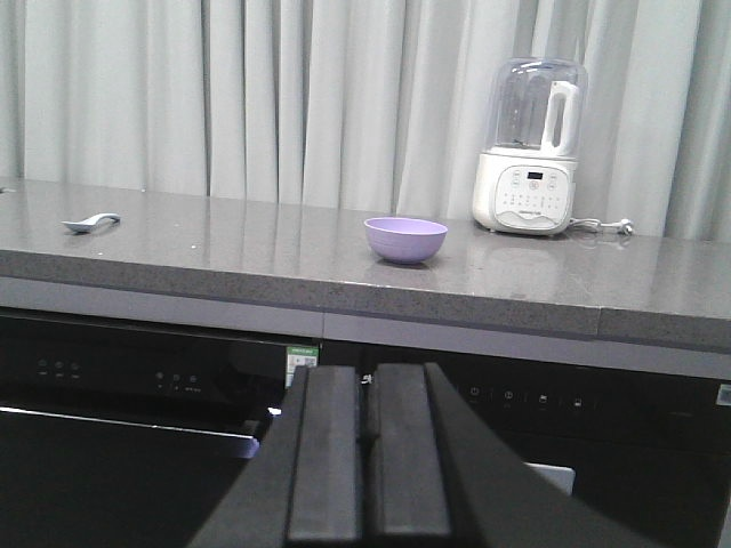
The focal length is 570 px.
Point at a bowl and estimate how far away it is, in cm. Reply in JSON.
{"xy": [404, 240], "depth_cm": 84.0}
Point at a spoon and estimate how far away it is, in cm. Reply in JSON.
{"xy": [85, 225], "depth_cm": 92.1}
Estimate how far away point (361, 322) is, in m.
0.785
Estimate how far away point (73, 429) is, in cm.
82.0
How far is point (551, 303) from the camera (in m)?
0.745
